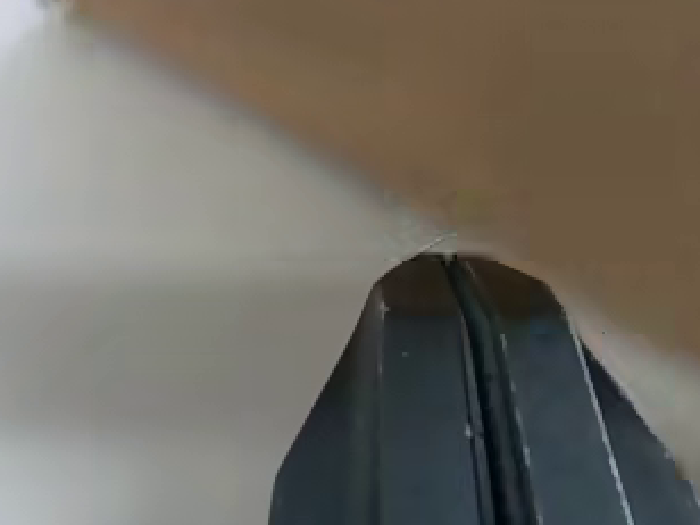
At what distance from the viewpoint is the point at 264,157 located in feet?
0.38

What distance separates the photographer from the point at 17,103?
117mm

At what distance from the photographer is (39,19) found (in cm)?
12.4

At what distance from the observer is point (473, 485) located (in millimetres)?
61

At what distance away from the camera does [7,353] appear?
99 millimetres

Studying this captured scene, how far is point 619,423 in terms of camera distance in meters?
0.07

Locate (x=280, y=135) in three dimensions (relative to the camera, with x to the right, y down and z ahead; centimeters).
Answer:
(-0.9, -1.7, 11.9)

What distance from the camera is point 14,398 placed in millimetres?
96

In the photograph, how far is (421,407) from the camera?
65 mm

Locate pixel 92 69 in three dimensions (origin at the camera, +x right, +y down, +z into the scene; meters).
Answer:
(-0.034, -0.026, 0.121)

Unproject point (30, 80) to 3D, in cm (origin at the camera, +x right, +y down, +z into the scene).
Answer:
(-4.2, -2.4, 11.9)

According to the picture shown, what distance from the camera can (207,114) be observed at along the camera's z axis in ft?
0.39
